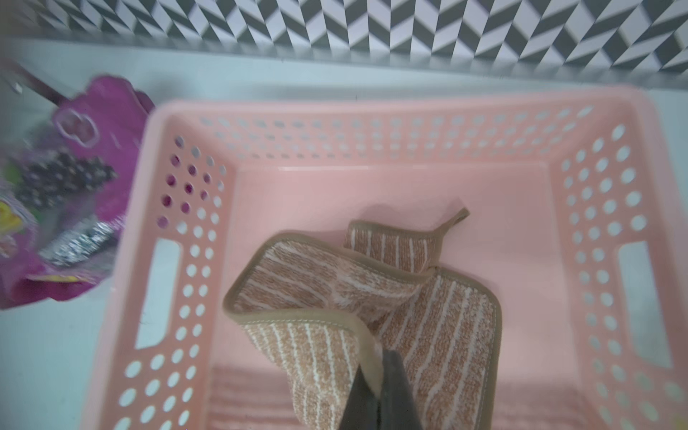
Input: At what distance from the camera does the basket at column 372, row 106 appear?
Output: ~7.0in
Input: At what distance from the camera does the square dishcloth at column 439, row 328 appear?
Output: ~7.8in
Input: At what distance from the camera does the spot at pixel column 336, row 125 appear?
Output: ~7.6in
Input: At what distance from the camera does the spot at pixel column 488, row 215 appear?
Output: ~8.9in
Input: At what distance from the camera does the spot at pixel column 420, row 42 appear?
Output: ~11.0in
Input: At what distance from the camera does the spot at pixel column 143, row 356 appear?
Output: ~6.5in
